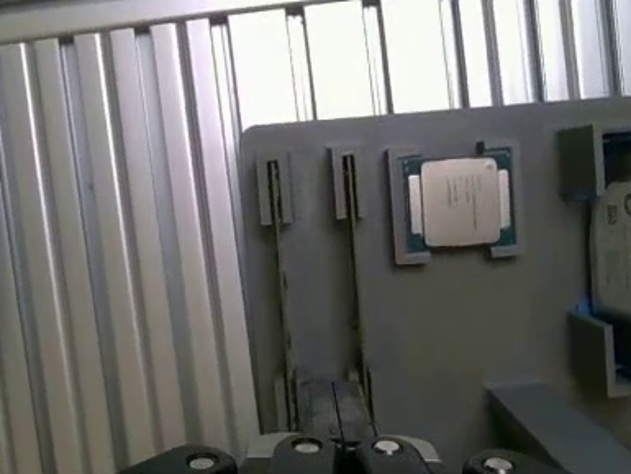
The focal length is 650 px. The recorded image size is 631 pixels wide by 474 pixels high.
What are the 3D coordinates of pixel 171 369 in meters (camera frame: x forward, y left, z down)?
(0.341, 0.077, 0.070)

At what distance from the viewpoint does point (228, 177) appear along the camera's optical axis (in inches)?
13.32

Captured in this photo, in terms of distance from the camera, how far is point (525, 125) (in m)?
0.334

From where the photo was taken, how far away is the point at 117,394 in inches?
13.44

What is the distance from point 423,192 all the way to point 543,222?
6.8 cm

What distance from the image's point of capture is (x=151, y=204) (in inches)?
13.22

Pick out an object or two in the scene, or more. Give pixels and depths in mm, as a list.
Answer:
- slatted table [115,245]: 336 mm
- square processor chip [461,200]: 320 mm
- grey holder [458,361]: 340 mm

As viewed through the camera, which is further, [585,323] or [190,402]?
[190,402]

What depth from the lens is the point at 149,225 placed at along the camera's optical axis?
0.337m

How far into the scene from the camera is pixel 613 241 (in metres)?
0.308

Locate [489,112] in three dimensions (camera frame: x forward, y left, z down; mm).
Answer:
(333, -88, -64)

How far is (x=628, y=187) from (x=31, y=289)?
0.974ft

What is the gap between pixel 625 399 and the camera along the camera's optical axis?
13.57 inches

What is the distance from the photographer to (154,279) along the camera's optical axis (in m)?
0.338

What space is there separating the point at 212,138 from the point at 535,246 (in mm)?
176

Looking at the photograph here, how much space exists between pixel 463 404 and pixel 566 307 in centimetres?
7.3
